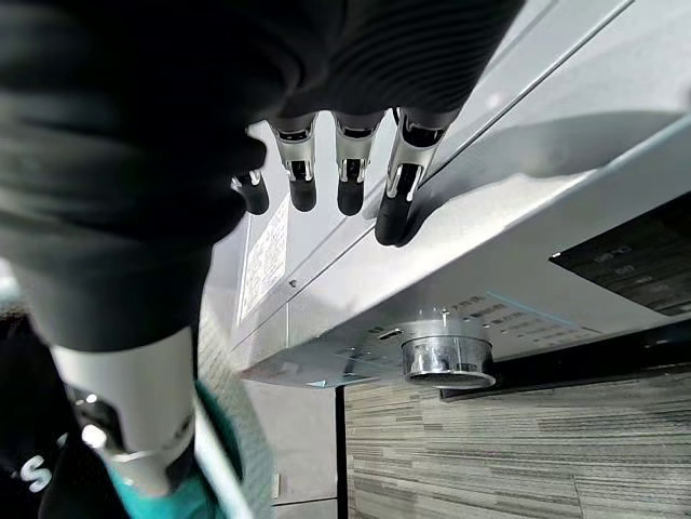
**Give the depth of the point at (37, 109) relative to the camera.**
about 1.6 in

**Give the depth of the point at (53, 284) relative to the camera.**
about 2.0 in

**Give the depth of the point at (380, 95) relative to the camera.**
about 3.3 in

**Give the depth of the point at (347, 80) relative to the camera.**
about 2.9 in

**Give the depth of the point at (159, 466) relative to the camera.**
about 2.9 in

**Give the depth of the point at (498, 138) relative to the camera.**
about 4.8 in

**Estimate depth: the point at (423, 145).**
about 4.4 in

